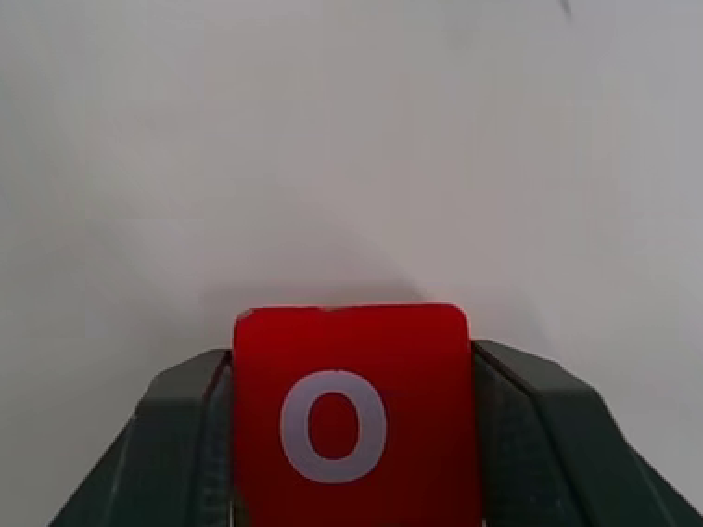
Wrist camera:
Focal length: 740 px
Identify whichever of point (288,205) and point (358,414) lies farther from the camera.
point (288,205)
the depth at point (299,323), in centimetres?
roughly 9.6 centimetres
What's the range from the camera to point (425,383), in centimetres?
roughly 9.3 centimetres
